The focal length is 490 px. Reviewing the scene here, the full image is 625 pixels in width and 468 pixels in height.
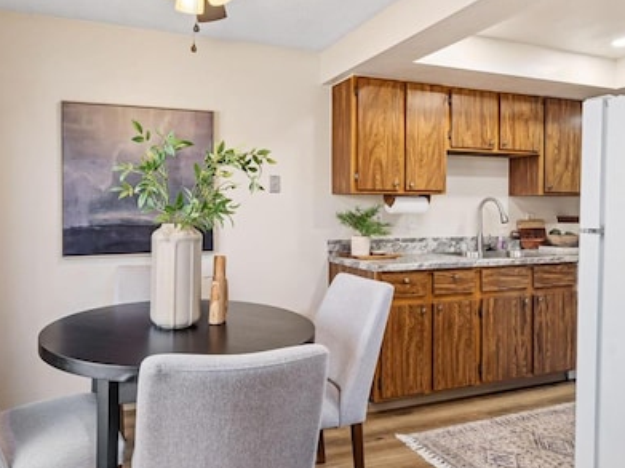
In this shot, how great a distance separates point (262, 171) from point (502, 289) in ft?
5.83

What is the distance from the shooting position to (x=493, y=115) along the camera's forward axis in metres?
3.73

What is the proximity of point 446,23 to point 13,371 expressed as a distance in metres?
2.93

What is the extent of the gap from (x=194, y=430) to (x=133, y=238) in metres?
2.03

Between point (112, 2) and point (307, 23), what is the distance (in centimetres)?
108

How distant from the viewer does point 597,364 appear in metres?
1.82

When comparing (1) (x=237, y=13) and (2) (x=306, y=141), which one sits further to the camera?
(2) (x=306, y=141)

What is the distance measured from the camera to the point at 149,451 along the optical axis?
1077mm

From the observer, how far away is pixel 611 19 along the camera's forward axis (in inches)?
119

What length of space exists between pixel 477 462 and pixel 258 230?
1781mm

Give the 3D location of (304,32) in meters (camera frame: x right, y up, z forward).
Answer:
(-0.06, 1.24, 2.99)

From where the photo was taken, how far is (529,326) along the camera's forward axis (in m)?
3.49

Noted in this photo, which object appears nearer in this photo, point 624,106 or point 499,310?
point 624,106

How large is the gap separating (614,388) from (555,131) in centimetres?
274

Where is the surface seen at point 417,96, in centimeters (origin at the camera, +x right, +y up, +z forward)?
(72, 96, 345)

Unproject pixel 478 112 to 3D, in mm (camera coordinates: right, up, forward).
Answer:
(1195, 890, 3672)

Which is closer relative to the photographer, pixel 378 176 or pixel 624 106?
pixel 624 106

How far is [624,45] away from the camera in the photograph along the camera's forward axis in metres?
3.48

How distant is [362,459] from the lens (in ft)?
6.80

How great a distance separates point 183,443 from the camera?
1076 mm

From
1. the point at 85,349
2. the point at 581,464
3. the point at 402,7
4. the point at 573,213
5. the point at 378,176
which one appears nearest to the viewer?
the point at 85,349

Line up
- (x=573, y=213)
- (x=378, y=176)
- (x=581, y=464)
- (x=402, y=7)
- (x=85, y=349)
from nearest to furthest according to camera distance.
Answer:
1. (x=85, y=349)
2. (x=581, y=464)
3. (x=402, y=7)
4. (x=378, y=176)
5. (x=573, y=213)

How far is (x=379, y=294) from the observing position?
6.69ft
